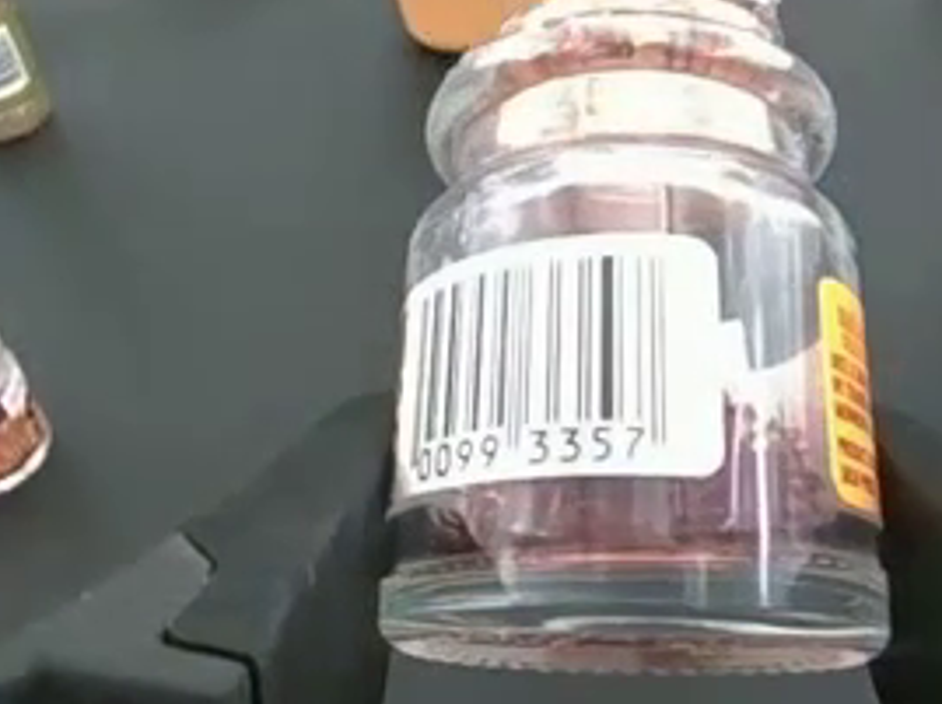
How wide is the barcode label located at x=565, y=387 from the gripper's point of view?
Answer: 0.018 metres
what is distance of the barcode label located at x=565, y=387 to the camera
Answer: 0.082 metres
